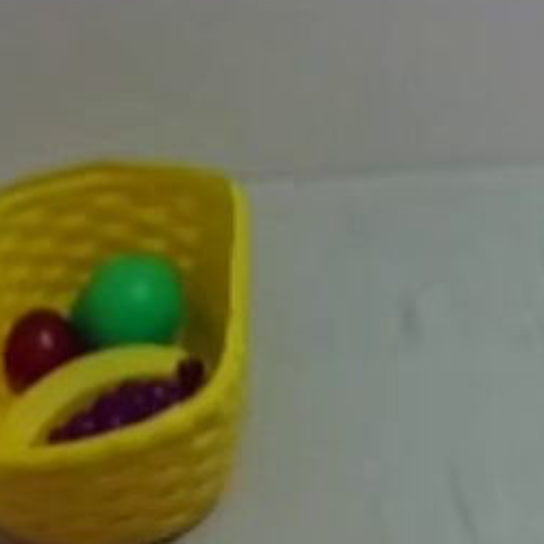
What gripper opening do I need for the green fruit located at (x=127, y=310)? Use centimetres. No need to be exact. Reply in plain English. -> A gripper closing on the green fruit located at (x=127, y=310) needs an opening of about 6cm.
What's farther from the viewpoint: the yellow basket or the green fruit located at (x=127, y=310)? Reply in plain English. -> In this photo, of the yellow basket and the green fruit located at (x=127, y=310), the more distant one is the green fruit.
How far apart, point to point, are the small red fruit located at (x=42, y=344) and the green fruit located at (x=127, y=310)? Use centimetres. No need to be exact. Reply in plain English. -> The small red fruit located at (x=42, y=344) and the green fruit located at (x=127, y=310) are 5cm apart.
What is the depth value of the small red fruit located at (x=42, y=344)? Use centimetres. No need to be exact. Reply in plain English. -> Along the camera's viewing axis, the small red fruit located at (x=42, y=344) is 47cm out.
